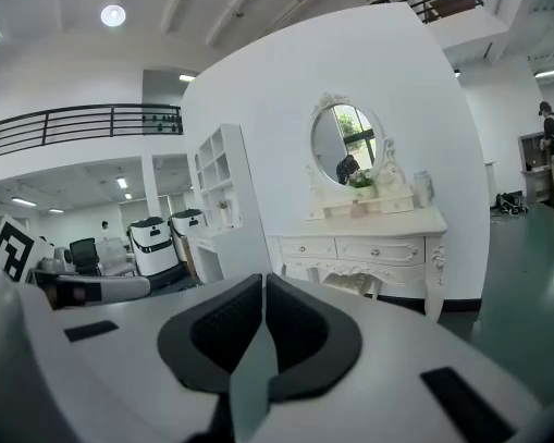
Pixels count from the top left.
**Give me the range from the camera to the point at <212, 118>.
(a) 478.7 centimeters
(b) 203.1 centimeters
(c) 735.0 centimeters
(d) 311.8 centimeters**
b

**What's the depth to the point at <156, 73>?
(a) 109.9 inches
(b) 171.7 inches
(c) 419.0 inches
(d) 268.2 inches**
a

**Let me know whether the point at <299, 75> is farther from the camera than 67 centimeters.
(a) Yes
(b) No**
a

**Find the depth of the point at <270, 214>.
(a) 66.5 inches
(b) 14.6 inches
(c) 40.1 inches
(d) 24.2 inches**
a

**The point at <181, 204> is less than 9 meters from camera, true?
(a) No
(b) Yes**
b

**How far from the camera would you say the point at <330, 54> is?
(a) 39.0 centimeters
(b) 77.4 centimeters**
b

